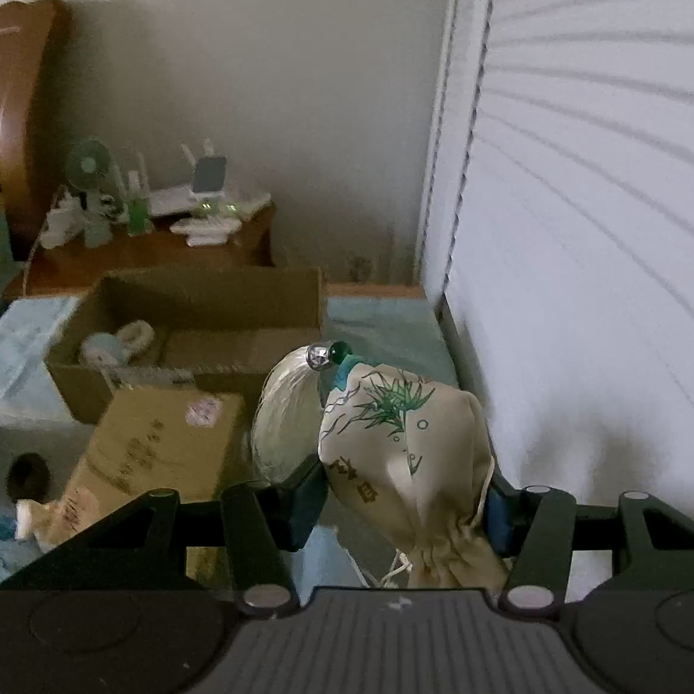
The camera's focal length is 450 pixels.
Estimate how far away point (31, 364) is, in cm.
34.9
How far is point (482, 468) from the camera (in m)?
0.112
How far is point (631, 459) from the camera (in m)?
0.169
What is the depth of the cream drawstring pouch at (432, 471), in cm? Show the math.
Physical span ≈ 4.4 cm
Edges: (329, 483), (493, 464)
Span in pixels = √((493 - 329)² + (483 - 464)²) = 165 px
Depth = focal length × physical span / span in pixels = 450 × 4.4 / 165 = 12.0 cm
